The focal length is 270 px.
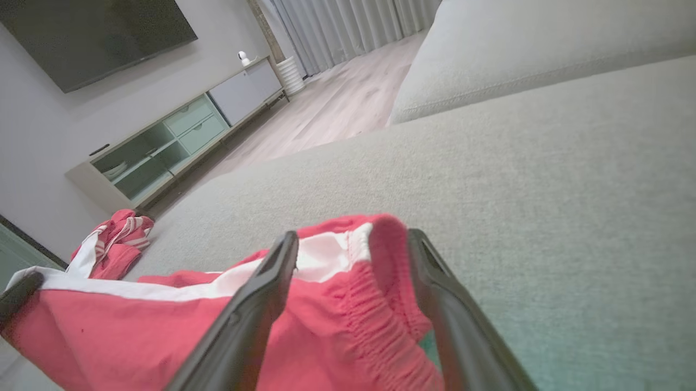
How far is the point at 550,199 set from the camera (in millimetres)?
162

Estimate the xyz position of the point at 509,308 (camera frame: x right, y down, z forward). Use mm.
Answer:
(78, 44, 129)

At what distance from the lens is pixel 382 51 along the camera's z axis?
297.1cm

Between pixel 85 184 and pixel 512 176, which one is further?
pixel 85 184

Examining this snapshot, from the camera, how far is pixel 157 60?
6.827 feet

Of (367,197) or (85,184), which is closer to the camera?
(367,197)

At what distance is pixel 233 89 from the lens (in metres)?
2.315

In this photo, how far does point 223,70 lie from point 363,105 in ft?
5.511

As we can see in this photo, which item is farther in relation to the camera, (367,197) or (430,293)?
(367,197)

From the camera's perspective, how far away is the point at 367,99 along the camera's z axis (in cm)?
182.8

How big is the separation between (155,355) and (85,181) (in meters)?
2.106

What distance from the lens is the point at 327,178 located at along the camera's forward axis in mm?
307

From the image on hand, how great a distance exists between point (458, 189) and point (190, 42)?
2.986 m

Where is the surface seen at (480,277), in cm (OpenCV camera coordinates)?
(7.2, 3.3, 14.5)

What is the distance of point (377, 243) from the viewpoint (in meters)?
0.128

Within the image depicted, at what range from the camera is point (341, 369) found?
0.105 metres

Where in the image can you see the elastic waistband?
[374,282]

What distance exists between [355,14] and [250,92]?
5.619ft
